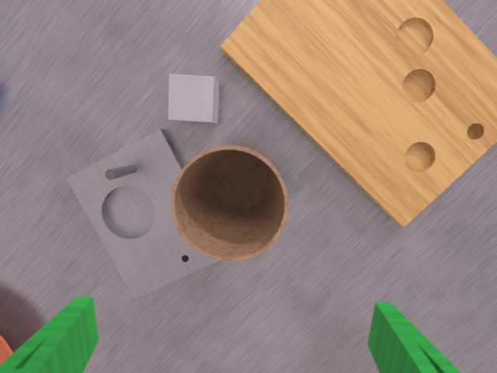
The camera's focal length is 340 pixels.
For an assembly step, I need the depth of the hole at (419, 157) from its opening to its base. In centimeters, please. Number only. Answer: 0.7
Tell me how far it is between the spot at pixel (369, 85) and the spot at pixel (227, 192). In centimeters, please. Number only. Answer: 13.2
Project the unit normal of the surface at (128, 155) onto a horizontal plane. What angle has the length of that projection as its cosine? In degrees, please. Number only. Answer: 90
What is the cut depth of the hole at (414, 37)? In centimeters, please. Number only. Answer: 0.4
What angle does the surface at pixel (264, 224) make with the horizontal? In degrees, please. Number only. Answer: 86
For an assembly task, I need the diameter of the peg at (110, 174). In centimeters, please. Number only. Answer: 0.7
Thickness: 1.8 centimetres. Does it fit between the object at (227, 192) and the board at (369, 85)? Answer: yes
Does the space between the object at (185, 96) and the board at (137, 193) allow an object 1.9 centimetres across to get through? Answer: no
